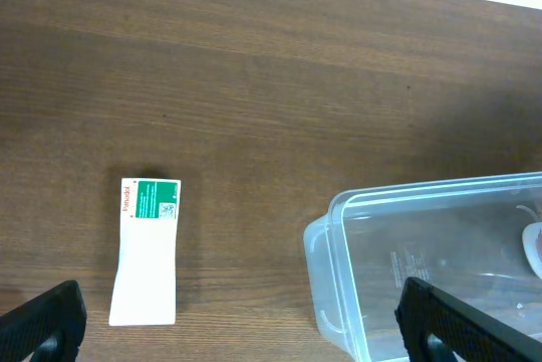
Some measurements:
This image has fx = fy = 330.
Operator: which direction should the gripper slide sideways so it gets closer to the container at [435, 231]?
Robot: right
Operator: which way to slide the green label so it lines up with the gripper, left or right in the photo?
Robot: right
